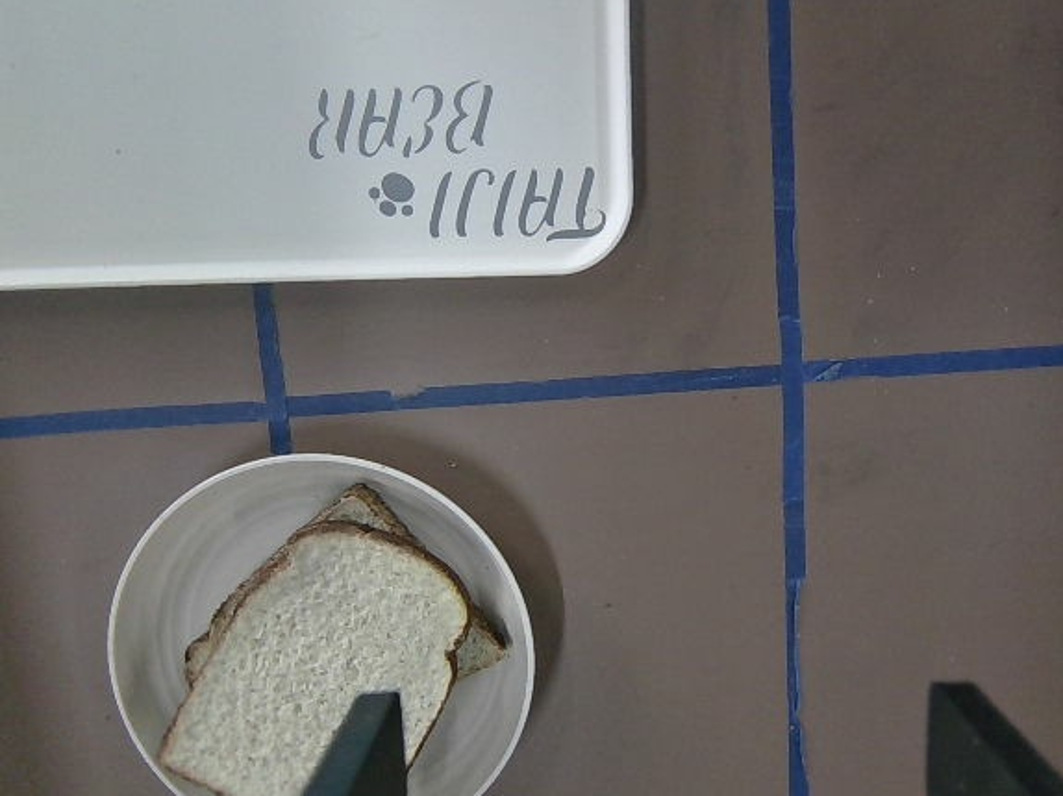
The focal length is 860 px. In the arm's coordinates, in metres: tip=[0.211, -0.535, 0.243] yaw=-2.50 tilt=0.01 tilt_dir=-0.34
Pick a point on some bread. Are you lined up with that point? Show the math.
Bread: pixel (352, 609)
Where the gripper would land: (627, 463)
Offset right in the picture ~ -0.125 m
Offset up in the picture ~ -0.057 m
Picture right, in the arm's axes = (cos(yaw), sin(yaw)) = (cos(-2.50), sin(-2.50)) = (-0.801, -0.598)
Picture up, in the arm's axes = (-sin(yaw), cos(yaw)) = (0.598, -0.801)
Move = offset right * picture right + offset up * picture up = -0.125 * (-0.801, -0.598) + (-0.057) * (0.598, -0.801) = (0.066, 0.120) m
New position = tip + move = (0.211, -0.535) + (0.066, 0.120) = (0.277, -0.415) m
Length of the move = sqrt(0.066**2 + 0.120**2) = 0.137 m
Lined up (within 0.02 m)? 0.137 >= 0.02, so no
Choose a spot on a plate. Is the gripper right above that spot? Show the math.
Plate: pixel (225, 526)
Where the gripper would land: (627, 463)
Offset right in the picture ~ -0.191 m
Offset up in the picture ~ -0.023 m
Picture right, in the arm's axes = (cos(yaw), sin(yaw)) = (cos(-2.50), sin(-2.50)) = (-0.801, -0.598)
Picture up, in the arm's axes = (-sin(yaw), cos(yaw)) = (0.598, -0.801)
Move = offset right * picture right + offset up * picture up = -0.191 * (-0.801, -0.598) + (-0.023) * (0.598, -0.801) = (0.139, 0.133) m
New position = tip + move = (0.211, -0.535) + (0.139, 0.133) = (0.350, -0.402) m
Length of the move = sqrt(0.139**2 + 0.133**2) = 0.192 m
Lined up (within 0.02 m)? 0.192 >= 0.02, so no
